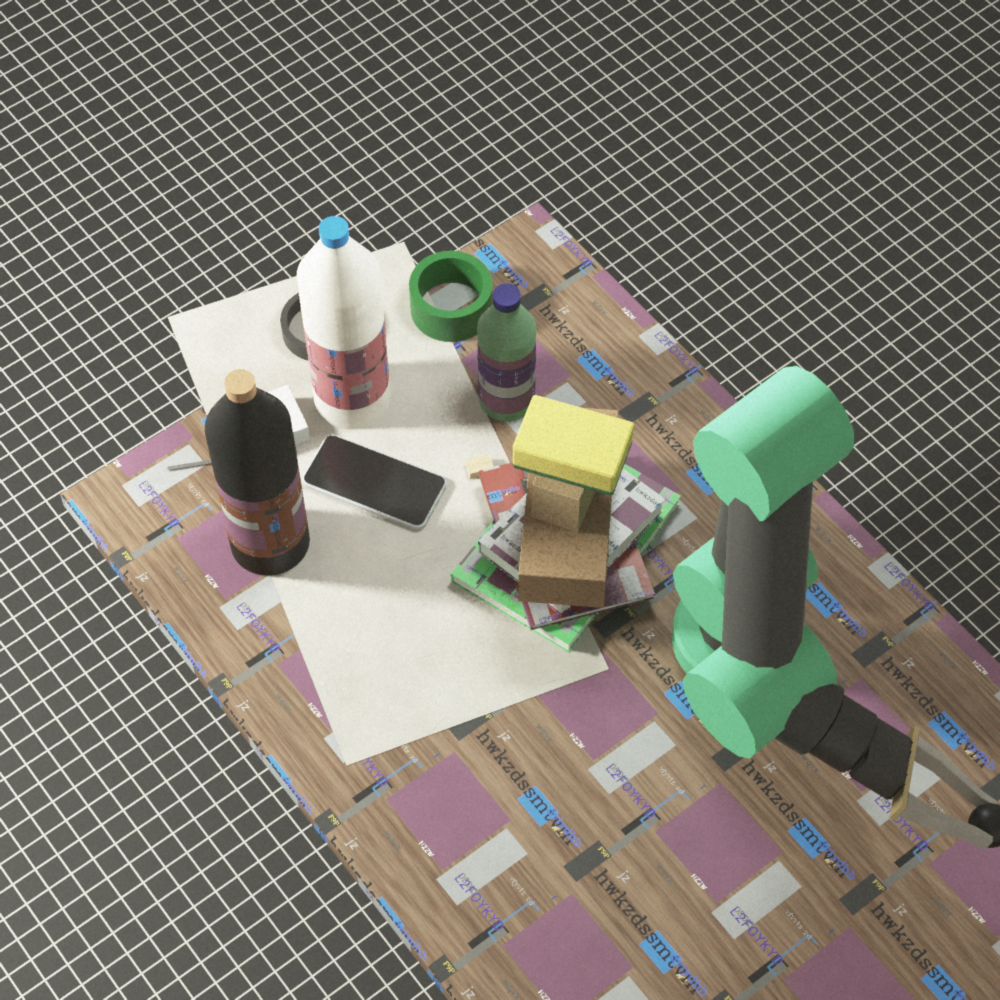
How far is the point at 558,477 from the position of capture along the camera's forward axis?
7.121 feet

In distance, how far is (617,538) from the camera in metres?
2.284

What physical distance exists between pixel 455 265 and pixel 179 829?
0.951 m

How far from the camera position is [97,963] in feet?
9.381

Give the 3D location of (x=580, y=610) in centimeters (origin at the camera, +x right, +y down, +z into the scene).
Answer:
(8.6, 11.8, 226.8)

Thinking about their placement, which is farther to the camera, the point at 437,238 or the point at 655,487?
the point at 437,238

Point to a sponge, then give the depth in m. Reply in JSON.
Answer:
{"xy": [572, 445], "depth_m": 2.153}

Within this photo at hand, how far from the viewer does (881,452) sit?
3277mm

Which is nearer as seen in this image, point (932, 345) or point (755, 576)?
point (755, 576)

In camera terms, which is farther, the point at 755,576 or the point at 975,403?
the point at 975,403

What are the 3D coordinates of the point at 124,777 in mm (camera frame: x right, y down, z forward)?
(-530, 391, 3000)

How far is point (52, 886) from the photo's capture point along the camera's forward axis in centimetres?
291.6

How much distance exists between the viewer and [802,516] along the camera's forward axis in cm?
193.7

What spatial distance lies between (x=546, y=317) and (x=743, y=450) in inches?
26.22

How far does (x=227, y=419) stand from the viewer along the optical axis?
2.105 m

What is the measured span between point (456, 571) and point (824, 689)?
1.564 ft

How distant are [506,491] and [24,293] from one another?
54.36 inches

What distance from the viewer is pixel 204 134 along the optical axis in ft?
11.851
